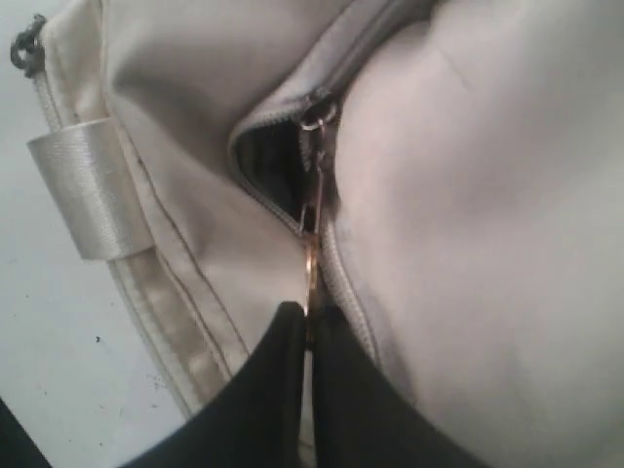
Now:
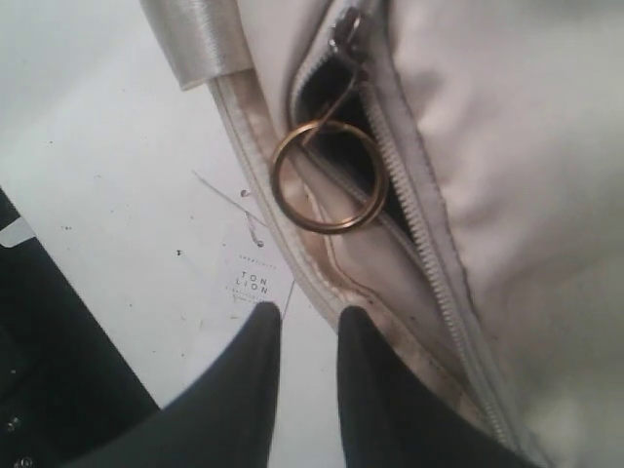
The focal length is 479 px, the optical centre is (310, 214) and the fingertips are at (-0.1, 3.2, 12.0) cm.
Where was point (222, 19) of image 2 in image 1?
[117, 205]
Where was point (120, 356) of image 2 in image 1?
[35, 443]
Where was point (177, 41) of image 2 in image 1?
[75, 221]
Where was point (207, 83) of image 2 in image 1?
[105, 262]
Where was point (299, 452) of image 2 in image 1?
out of view
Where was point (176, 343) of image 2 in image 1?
[95, 432]
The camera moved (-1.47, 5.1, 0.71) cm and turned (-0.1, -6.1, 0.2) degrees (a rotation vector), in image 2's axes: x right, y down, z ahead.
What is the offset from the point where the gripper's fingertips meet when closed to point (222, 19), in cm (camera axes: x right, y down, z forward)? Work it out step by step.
Match in image 1: (117, 205)
Lens distortion: small
Without the rotation = (117, 205) rotated by (0.1, 6.1, -0.2) degrees = (174, 205)
Shift in y = 205 - 19 = 186 px
Pixels from centre = 205 - 214 = -9 px
Depth = (focal length * move down - pixels from centre * move ahead) / shift = (479 * 5.1 - (-9) * 0.71) / 186 = (2442.9 - (-6.39)) / 186 = 2449.29 / 186 = 13.2 cm
Right of the camera = (x - centre x) * depth / focal length = (222 - 310) * 13.2 / 479 = -2.4 cm
Down from the camera = (y - centre y) * depth / focal length = (19 - 214) * 13.2 / 479 = -5.4 cm
From the fingertips = (right, down, depth) - fingertips = (-2.4, -5.4, 13.2) - (-0.1, 3.2, 12.0) = (-2.3, -8.6, 1.2) cm
Between the fingers? no
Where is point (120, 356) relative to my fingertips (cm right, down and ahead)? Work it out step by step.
Match in image 1: (35, 443)
Lens distortion: small
Without the rotation = (35, 443) rotated by (0.1, 6.1, -0.2) degrees = (100, 431)
Shift in y = 431 - 356 = 75 px
Pixels from centre = 431 - 214 = 217 px
Depth = (focal length * move down - pixels from centre * move ahead) / shift = (479 * 5.1 - 217 * 0.71) / 75 = (2442.9 - 154.07) / 75 = 2288.83 / 75 = 30.5 cm
Right of the camera ≈ -12.0 cm
Down from the camera ≈ 8.9 cm
From the fingertips = (right, down, depth) - fingertips = (-12.0, 8.9, 30.5) - (-0.1, 3.2, 12.0) = (-11.9, 5.7, 18.5) cm
Between the fingers? no
